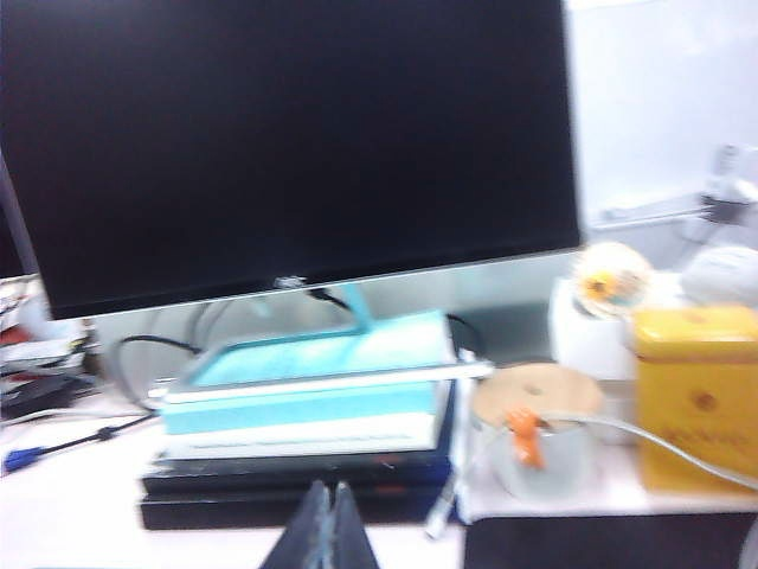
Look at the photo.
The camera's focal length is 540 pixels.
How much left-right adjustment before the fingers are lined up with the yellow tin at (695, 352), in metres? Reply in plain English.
Just about 0.221 m right.

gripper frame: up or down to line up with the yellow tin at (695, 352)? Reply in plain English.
Shift down.

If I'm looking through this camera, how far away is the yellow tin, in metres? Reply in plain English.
Depth: 0.379 m.

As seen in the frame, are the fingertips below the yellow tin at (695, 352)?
Yes.

